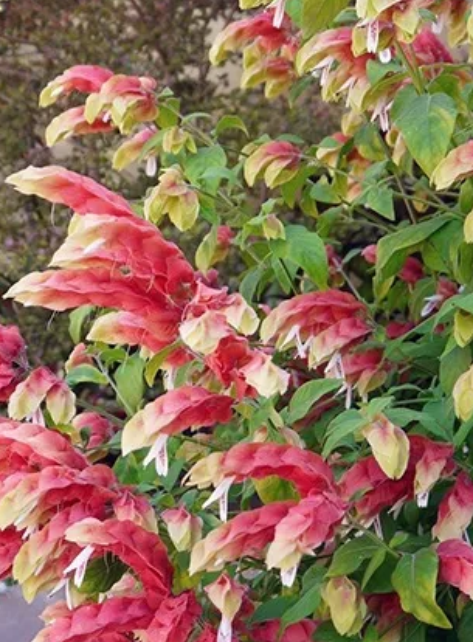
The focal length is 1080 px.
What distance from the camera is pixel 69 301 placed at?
1157mm

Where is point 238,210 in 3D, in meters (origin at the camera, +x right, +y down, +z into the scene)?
(0.00, -0.16, 1.57)

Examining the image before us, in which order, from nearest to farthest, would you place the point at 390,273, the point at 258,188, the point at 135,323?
the point at 135,323, the point at 390,273, the point at 258,188

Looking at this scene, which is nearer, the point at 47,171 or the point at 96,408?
the point at 47,171

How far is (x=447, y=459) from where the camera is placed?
1.16 m

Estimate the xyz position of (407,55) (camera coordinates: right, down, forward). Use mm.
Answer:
(202, -312, 1305)

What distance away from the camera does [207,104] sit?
150 inches

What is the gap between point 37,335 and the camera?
3.86 m

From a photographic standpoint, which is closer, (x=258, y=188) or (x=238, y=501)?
(x=238, y=501)

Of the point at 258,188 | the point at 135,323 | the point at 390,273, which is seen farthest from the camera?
the point at 258,188

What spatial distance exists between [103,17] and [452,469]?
289cm

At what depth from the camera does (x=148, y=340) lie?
3.84 feet

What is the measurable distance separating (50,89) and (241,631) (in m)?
0.77

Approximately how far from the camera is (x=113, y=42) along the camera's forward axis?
3.75m

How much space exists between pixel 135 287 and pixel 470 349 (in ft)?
1.35

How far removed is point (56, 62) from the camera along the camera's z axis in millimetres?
3803

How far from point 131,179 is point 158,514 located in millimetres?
2686

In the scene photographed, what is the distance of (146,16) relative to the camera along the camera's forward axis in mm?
3722

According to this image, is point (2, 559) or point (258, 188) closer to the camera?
point (2, 559)

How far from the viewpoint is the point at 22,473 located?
1.19 metres

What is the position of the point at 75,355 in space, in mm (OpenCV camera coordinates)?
(-226, 50, 1531)

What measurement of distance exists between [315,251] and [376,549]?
1.28 ft

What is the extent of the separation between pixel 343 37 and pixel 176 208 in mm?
292
